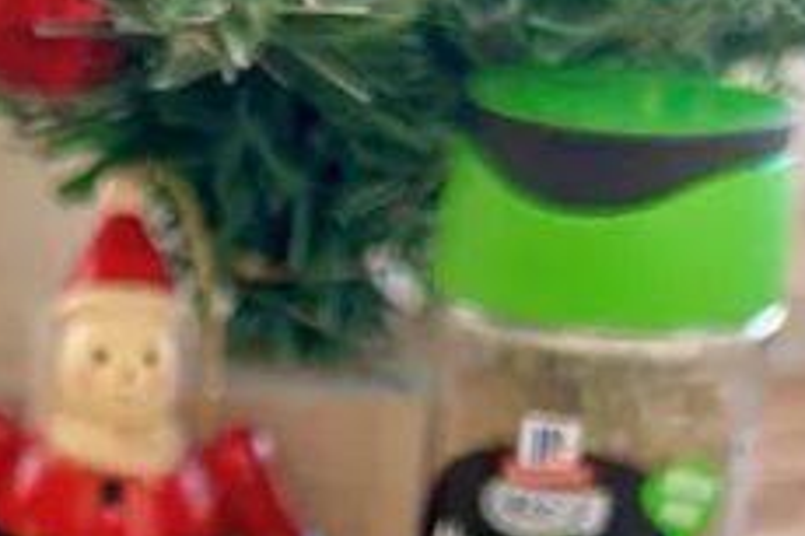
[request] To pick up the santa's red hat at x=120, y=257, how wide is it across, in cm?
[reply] 1.4 cm
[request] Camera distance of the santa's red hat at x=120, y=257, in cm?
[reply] 57.8 cm
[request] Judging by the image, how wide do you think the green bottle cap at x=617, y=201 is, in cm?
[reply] 4.4 cm
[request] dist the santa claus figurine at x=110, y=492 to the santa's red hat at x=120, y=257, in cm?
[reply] 3.2 cm
